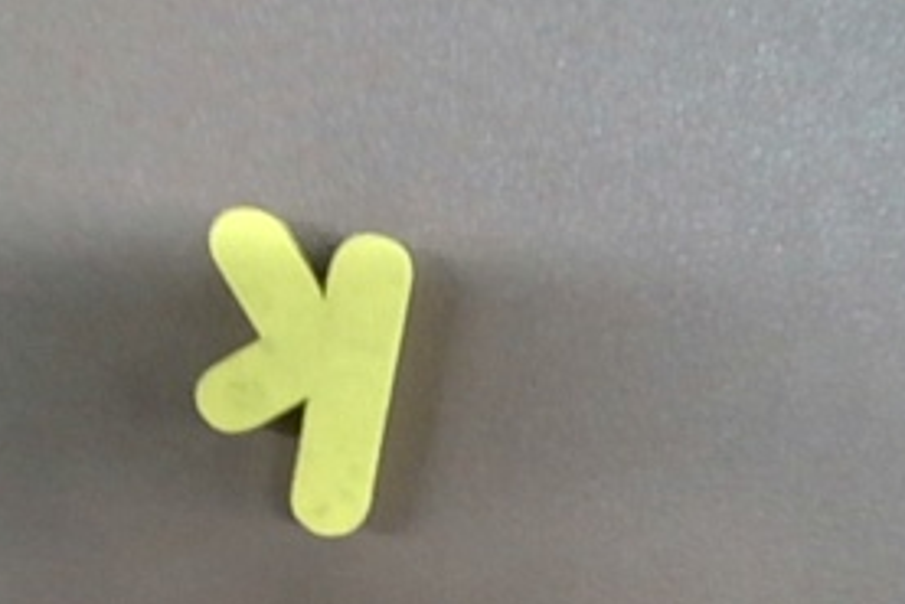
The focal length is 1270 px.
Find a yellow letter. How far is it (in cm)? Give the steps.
Location: (321, 357)
Endpoints: (223, 360), (391, 391)
Size in the image = √((391 − 223)² + (391 − 360)²) = 171 px
Actual size ≈ 1.8 cm
Distance = focal length × actual size ÷ size in the image = 1270 × 1.8 ÷ 171 = 13.4 cm
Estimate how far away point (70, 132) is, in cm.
13.9
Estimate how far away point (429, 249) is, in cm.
14.2
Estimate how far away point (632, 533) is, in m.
0.147
